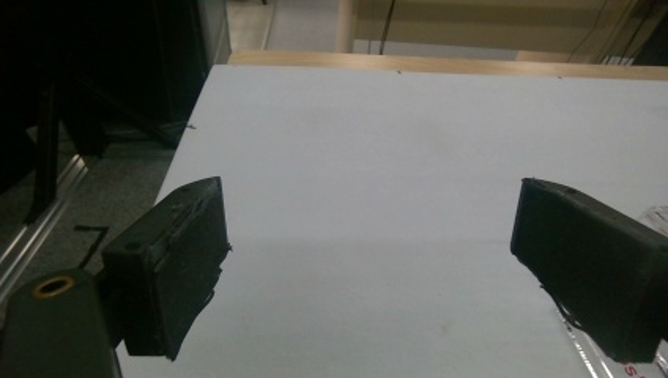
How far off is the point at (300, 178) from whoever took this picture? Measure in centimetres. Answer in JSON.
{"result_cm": 23.3}

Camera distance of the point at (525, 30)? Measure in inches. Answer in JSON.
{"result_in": 58.8}

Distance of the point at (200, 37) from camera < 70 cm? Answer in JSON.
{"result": false}

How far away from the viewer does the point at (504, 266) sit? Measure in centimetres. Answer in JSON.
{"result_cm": 19.0}

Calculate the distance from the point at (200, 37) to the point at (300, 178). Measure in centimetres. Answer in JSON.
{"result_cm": 123.7}

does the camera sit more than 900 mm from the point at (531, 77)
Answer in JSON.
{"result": false}

